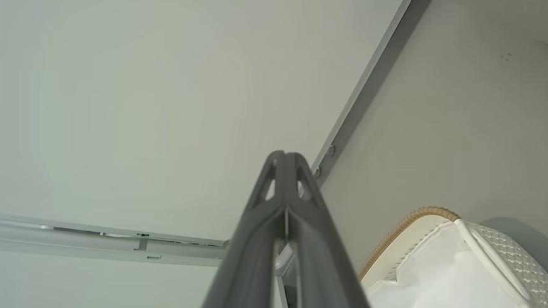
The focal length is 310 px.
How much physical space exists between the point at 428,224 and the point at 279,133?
483 millimetres

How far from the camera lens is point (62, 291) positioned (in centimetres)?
72.3

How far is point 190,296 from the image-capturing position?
2.739 feet

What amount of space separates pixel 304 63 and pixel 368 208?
15.48 inches

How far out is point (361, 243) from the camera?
77.9 centimetres

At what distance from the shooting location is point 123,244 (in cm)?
89.9

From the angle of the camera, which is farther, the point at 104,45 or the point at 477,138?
the point at 104,45

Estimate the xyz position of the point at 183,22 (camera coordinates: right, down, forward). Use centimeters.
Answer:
(-18.9, -27.8, 65.5)

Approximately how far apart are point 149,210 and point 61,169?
263 mm

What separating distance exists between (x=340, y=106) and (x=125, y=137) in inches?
22.19

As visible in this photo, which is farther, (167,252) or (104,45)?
(167,252)

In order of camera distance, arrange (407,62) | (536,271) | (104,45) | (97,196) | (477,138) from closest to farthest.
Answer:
1. (536,271)
2. (477,138)
3. (104,45)
4. (407,62)
5. (97,196)

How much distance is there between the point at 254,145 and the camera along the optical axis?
86.1cm

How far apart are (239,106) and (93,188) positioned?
48.2 cm

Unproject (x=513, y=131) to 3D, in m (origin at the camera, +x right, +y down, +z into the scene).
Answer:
(0.387, -0.037, 0.488)

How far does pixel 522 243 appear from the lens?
1.436 feet

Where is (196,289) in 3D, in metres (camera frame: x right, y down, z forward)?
(-0.216, 0.380, 0.859)

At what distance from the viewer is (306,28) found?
2.275 ft

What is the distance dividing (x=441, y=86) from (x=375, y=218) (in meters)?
0.334

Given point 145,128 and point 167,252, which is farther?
point 167,252

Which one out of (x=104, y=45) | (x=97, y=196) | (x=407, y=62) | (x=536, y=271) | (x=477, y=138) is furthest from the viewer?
(x=97, y=196)

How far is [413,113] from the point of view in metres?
0.705

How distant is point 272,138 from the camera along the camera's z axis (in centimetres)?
85.6
